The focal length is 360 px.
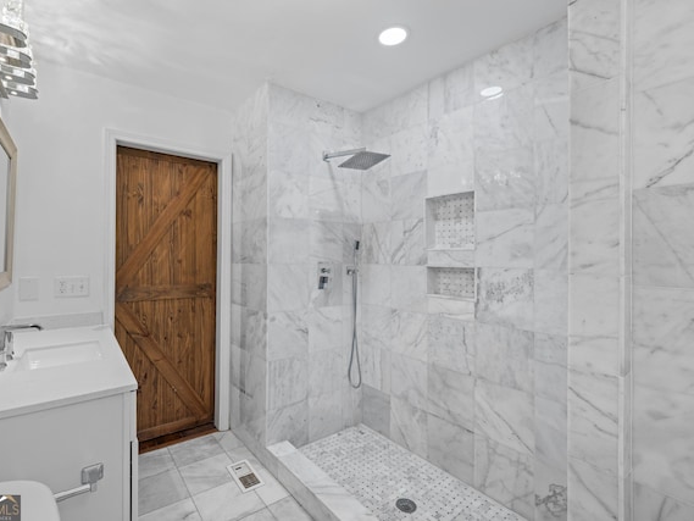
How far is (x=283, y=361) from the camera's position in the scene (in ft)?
7.65

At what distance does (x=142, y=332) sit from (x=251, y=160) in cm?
140

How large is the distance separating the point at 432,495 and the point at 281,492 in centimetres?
84

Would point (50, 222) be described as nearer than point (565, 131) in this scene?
No

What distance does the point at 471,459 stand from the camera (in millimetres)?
2042

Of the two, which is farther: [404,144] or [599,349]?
[404,144]

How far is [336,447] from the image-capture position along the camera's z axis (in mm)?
2456

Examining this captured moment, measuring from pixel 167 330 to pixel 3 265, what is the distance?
3.80 ft

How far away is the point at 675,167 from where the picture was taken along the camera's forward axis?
110cm

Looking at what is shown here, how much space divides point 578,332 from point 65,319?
100 inches

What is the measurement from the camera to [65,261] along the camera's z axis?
2.04m

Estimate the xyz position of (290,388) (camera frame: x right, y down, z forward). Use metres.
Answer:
(-0.38, 0.85, 2.37)

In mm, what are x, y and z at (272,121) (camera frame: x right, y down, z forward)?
(-485, -898, 2302)

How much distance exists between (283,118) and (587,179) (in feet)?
5.91

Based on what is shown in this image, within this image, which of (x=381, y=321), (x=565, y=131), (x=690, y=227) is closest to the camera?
(x=690, y=227)

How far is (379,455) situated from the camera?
2.36 metres

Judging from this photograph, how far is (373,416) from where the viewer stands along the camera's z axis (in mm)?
2674

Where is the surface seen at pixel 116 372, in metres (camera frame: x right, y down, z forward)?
(-0.80, 0.39, 1.21)

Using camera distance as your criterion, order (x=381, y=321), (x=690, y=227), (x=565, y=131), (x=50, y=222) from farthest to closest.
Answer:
(x=381, y=321) → (x=50, y=222) → (x=565, y=131) → (x=690, y=227)

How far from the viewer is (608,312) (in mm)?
1146

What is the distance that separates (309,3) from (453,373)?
2.05 meters

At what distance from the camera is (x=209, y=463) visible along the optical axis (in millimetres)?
2262

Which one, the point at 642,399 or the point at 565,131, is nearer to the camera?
the point at 642,399
